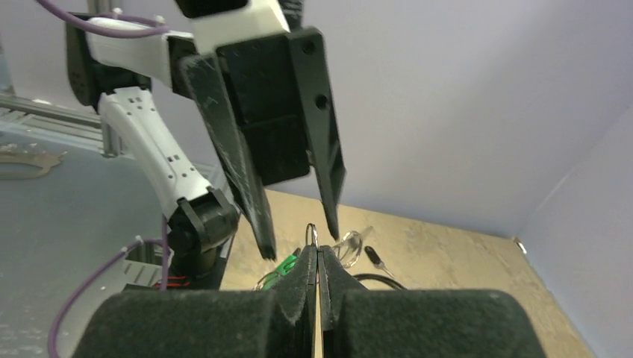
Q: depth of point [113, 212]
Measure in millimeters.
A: around 578 mm
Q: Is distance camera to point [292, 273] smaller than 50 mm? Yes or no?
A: no
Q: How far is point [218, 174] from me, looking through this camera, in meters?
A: around 0.75 m
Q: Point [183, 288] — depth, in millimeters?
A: around 491 mm
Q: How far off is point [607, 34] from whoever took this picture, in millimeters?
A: around 613 mm
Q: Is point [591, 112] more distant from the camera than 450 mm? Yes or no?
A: yes
